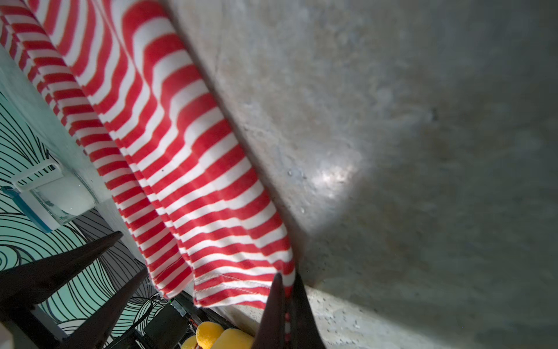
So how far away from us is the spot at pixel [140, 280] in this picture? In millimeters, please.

186 mm.

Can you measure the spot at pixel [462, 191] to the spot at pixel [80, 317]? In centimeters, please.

79.7 cm.

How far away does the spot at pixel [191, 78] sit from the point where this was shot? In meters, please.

0.062 m.

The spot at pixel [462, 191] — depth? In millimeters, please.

42 mm.

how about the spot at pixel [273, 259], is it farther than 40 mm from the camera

Yes.

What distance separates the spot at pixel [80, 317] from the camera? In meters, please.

0.497 m.

